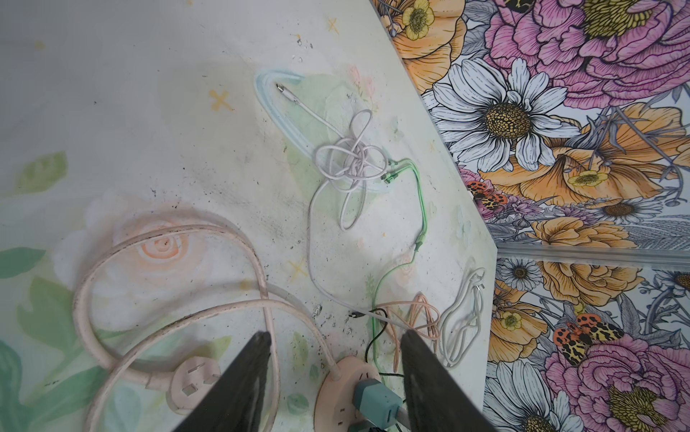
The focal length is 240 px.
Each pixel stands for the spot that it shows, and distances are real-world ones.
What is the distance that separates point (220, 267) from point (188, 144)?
0.351ft

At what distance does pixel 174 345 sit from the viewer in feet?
0.652

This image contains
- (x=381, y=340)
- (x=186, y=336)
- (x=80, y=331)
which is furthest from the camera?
(x=381, y=340)

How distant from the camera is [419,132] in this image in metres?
0.521

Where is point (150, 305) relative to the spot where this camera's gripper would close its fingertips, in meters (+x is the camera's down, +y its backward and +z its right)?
(0.021, -0.096, -0.145)

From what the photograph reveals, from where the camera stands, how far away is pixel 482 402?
0.698m

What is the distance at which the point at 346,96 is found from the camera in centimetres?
36.4

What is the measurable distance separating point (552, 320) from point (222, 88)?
3.445ft

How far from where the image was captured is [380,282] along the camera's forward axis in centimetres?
38.7

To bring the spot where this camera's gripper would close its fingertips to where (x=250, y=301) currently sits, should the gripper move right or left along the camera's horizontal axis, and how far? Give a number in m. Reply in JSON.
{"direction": "left", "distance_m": 0.084}

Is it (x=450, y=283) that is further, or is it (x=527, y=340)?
(x=527, y=340)

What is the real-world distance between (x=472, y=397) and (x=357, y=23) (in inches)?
34.05

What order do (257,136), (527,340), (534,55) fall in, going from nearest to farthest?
(257,136)
(534,55)
(527,340)

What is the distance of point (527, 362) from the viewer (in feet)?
2.460

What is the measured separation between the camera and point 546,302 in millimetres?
794

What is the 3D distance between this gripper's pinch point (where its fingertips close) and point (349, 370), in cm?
24.7

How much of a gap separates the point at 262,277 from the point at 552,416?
3.010 ft

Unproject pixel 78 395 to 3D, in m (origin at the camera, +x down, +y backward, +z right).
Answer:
(0.117, -0.162, -0.172)

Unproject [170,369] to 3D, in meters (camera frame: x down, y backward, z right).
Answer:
(0.122, -0.196, -0.134)

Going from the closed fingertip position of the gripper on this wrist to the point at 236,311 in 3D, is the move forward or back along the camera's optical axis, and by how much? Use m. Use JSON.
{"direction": "forward", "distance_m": 0.140}

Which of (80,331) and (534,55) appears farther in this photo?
(534,55)

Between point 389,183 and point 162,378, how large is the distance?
14.41 inches

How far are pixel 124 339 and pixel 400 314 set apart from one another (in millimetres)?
382

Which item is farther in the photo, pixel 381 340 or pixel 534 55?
pixel 534 55

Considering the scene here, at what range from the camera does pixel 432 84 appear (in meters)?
0.543

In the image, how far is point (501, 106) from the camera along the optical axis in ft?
1.724

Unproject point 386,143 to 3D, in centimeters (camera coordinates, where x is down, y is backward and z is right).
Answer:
(-10.7, -43.2, 9.0)
